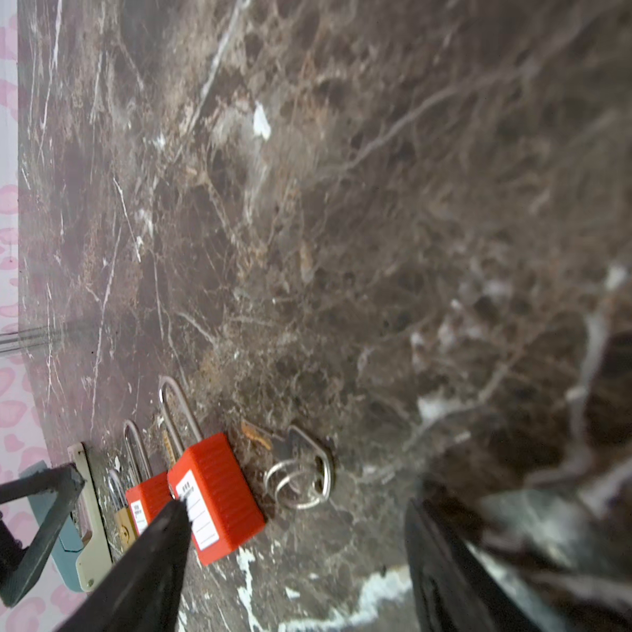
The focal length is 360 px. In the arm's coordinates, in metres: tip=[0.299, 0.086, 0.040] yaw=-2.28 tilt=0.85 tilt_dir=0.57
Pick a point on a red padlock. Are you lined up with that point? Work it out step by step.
Red padlock: pixel (207, 481)
Where the gripper would land, going straight down: (360, 467)
Gap right in the picture ≈ -0.068 m
Gap up in the picture ≈ -0.033 m
Picture right, in the arm's axes = (cos(yaw), sin(yaw)) = (cos(-2.28), sin(-2.28)) = (-0.651, -0.759)
Picture up, in the arm's axes = (-sin(yaw), cos(yaw)) = (0.759, -0.651)
Move = gap right · picture right + gap up · picture up = -0.068 · (-0.651, -0.759) + (-0.033) · (0.759, -0.651) = (0.019, 0.073) m
Goal = tip + move = (0.299, 0.086) + (0.019, 0.073) = (0.318, 0.159) m
Distance to move = √(0.019² + 0.073²) = 0.075 m
Lined up (within 0.02 m)? 0.075 ≥ 0.02, so no
